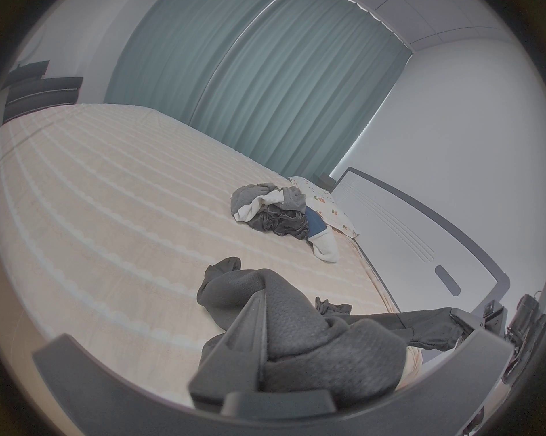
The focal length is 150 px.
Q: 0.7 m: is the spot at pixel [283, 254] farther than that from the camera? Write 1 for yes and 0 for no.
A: 0
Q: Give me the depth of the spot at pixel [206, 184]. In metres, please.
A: 0.483 m
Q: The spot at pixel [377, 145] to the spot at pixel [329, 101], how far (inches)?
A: 28.2 in
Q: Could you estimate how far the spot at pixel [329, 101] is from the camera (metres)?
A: 1.296 m
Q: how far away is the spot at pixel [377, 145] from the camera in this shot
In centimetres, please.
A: 110.0 cm
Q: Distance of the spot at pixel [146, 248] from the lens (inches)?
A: 8.1 in
